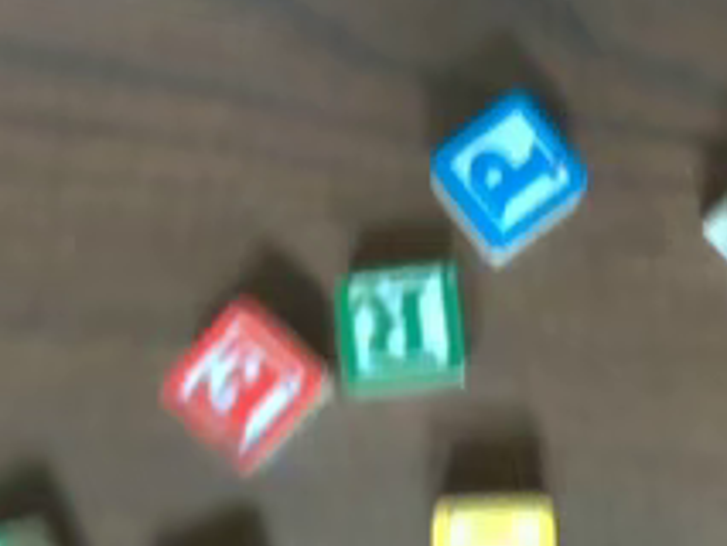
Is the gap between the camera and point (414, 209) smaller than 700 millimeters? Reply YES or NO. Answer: YES
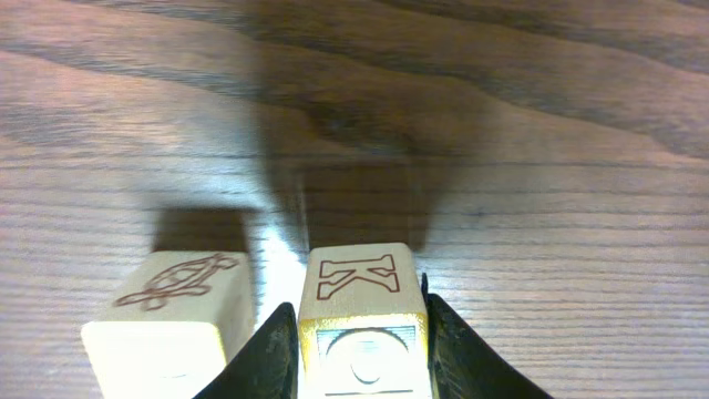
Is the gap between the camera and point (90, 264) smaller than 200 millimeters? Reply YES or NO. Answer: YES
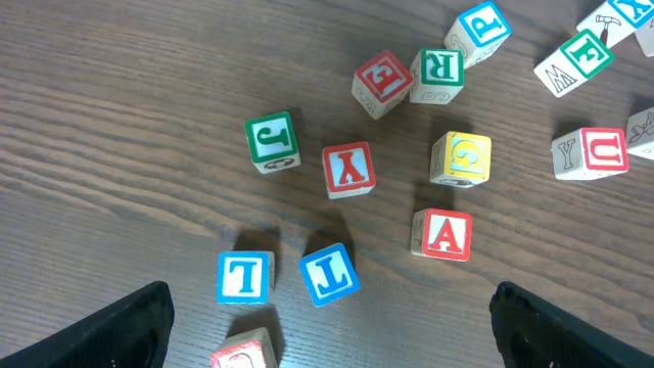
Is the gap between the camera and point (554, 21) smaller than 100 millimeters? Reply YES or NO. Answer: NO
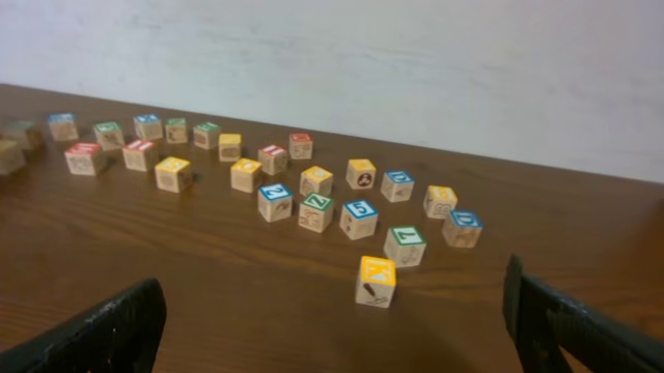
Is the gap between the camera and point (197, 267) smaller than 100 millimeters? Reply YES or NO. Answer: NO
